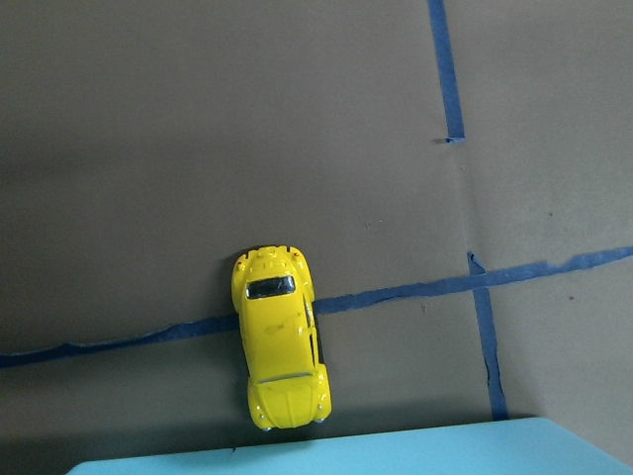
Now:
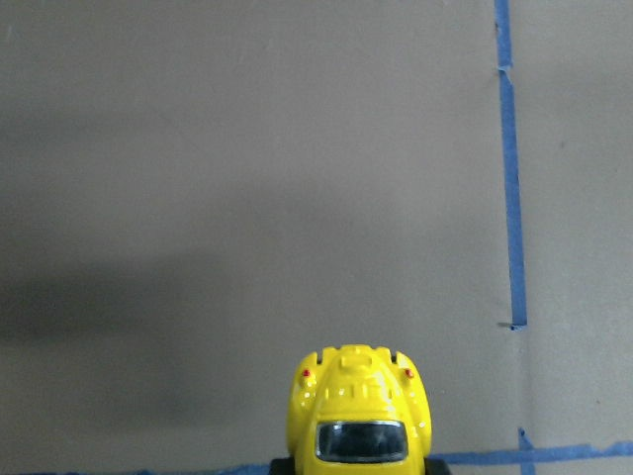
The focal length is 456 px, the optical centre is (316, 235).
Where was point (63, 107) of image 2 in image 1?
out of view
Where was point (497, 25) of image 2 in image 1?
out of view
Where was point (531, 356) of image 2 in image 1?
[473, 173]
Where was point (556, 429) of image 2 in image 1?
[508, 248]
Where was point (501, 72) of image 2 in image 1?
out of view
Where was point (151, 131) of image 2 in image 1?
out of view
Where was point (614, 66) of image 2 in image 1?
out of view
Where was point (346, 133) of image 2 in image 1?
out of view
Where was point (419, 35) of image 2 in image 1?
out of view
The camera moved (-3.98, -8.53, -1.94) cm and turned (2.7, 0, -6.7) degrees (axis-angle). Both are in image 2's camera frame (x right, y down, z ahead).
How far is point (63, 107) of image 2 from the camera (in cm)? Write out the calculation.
Match in image 1: out of view, so can't triangulate
Depth: about 27.2 cm
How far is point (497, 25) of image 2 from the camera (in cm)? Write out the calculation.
Match in image 1: out of view, so can't triangulate
Depth: about 28.1 cm
